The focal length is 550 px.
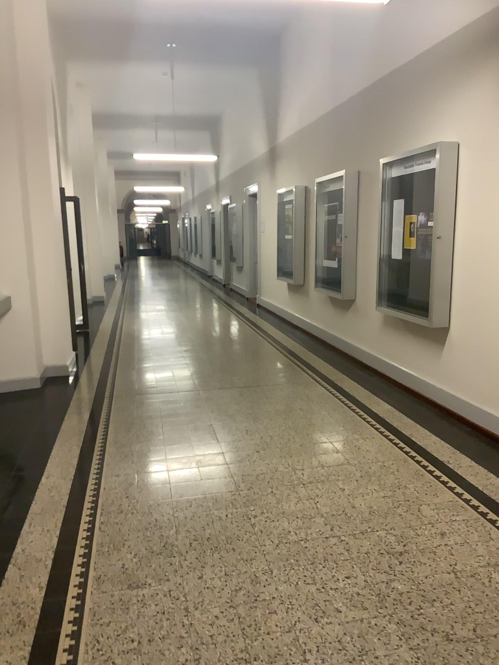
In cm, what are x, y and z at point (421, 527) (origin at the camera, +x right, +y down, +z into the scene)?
(90, 105, 288)

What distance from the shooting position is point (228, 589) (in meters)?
2.39

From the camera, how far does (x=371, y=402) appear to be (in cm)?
489

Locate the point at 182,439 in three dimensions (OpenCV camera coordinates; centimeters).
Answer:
(-50, 85, 414)

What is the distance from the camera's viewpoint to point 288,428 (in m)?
4.34

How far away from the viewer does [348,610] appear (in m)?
2.27

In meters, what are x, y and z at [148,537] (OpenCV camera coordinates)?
(-0.51, 1.08, 2.81)

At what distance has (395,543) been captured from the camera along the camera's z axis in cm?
273

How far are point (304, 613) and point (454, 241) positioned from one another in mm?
3203

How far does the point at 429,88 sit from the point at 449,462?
3034 mm

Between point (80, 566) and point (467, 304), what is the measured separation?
337 cm

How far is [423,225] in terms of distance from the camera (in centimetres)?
484

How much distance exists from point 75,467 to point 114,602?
148cm

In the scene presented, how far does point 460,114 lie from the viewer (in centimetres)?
427

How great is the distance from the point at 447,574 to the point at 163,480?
172 centimetres

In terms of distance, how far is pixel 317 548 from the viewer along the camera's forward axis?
2.70 m

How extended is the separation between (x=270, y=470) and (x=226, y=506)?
546 mm

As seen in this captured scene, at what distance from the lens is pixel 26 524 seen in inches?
116
